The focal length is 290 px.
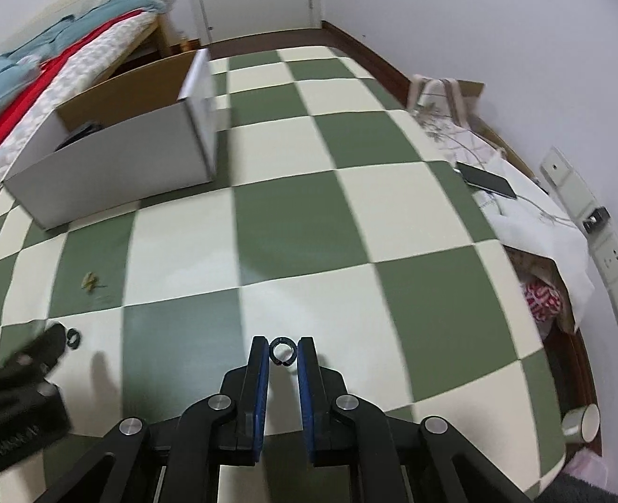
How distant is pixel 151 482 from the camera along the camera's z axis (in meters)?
0.046

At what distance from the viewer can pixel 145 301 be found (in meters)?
0.149

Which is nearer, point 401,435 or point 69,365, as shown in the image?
point 401,435

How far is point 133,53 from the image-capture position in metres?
1.537

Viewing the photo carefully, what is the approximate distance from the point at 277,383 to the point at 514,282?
159 millimetres

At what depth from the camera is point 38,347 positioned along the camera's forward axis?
7.6cm

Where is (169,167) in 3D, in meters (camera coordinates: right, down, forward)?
(-0.095, -0.060, 0.178)

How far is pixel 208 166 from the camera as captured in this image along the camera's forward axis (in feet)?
0.617

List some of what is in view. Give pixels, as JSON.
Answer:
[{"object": "small dark ring", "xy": [283, 353]}]

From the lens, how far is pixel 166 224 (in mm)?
179

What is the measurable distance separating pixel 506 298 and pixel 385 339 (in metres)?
0.087

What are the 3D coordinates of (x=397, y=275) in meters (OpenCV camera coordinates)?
(0.050, 0.013, 0.158)

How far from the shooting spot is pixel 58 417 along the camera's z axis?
5.9 centimetres

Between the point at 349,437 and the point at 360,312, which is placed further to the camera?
the point at 360,312

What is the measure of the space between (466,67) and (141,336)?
1.058m

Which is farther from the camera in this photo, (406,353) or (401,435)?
(406,353)

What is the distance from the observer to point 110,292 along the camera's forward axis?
0.151 m

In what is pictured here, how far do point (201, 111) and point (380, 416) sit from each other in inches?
7.93
